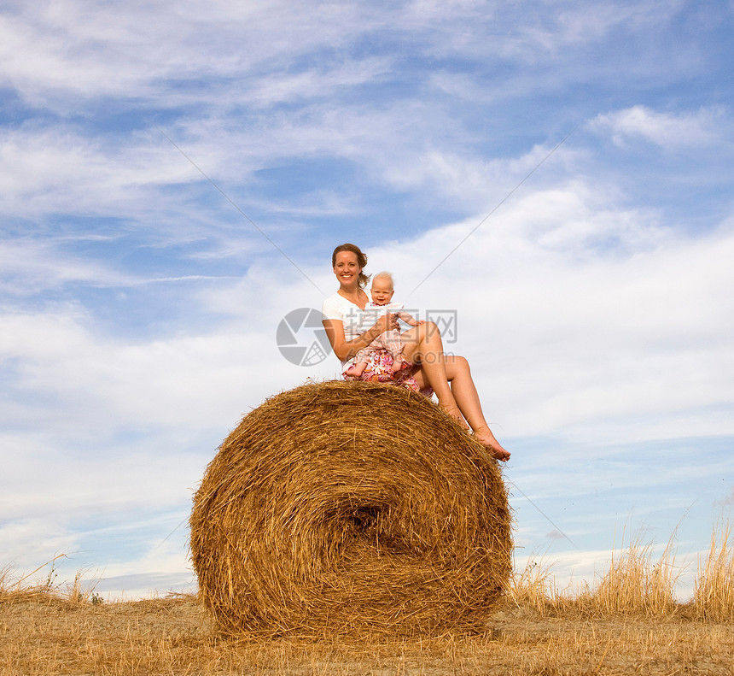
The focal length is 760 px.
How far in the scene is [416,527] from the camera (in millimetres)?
5012

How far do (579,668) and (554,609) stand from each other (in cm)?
360

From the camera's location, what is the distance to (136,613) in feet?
24.1

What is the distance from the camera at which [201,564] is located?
514cm

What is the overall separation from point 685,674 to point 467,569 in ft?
4.69

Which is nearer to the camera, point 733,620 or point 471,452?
point 471,452

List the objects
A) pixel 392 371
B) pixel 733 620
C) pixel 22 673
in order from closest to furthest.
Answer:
pixel 22 673, pixel 392 371, pixel 733 620

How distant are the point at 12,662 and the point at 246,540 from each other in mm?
1576

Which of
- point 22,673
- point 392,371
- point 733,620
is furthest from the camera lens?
point 733,620

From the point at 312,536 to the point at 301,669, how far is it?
3.30ft

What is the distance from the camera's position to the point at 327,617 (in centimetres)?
495

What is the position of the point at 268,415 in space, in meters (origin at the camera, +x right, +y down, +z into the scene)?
(-0.67, 0.52, 5.16)

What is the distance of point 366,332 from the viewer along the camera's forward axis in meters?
5.44

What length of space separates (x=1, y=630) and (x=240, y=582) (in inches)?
101

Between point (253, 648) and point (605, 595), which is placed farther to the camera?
point (605, 595)

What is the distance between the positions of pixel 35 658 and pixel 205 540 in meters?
1.24

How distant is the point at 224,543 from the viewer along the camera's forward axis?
16.7 ft

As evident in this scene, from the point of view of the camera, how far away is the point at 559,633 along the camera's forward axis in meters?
5.69

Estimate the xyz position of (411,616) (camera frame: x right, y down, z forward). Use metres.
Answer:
(0.29, 1.80, 4.93)

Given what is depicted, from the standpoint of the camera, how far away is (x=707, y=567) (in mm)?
7355

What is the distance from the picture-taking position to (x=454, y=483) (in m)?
5.01

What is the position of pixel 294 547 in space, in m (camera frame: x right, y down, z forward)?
(-0.48, 1.38, 5.04)

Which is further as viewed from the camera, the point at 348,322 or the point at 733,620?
the point at 733,620
